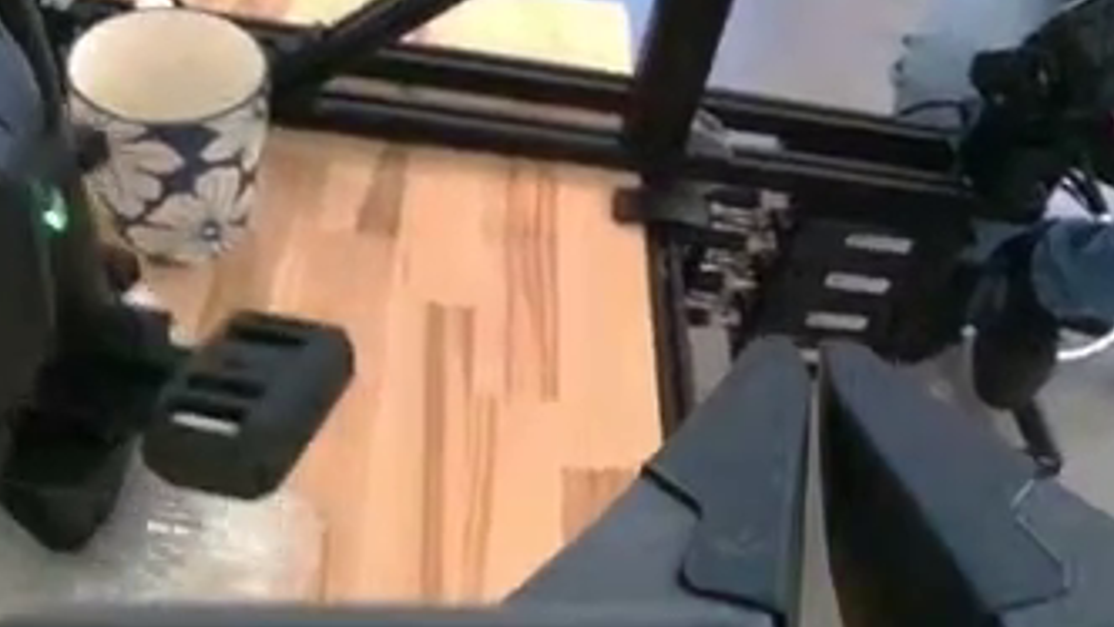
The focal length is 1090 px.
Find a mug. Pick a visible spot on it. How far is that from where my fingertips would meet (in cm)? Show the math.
Where the fingertips would meet: at (820, 397), depth: about 11.0 cm
Mug: at (169, 68), depth: about 48.9 cm
Forward = object depth - fingertip depth = 48.9 - 11.0 = 37.9 cm
Right of the fingertips: about -25.9 cm
Down from the fingertips: about -8.2 cm
Distance = sqrt(forward^2 + right^2 + down^2) = sqrt(37.9^2 + (-25.9)^2 + (-8.2)^2) = 46.6 cm
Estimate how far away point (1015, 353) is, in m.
1.508
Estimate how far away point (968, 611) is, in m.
0.062
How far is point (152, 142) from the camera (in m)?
0.469
